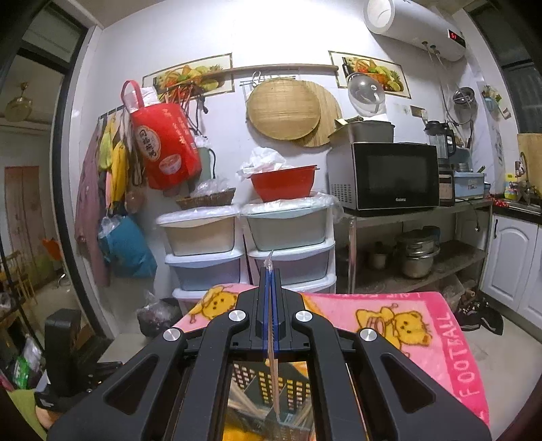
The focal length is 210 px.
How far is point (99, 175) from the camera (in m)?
0.90
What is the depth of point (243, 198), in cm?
104.5
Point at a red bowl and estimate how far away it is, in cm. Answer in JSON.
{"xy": [288, 183], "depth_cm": 75.3}
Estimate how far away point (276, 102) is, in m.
0.95
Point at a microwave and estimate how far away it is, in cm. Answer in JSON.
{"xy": [373, 178], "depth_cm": 69.7}
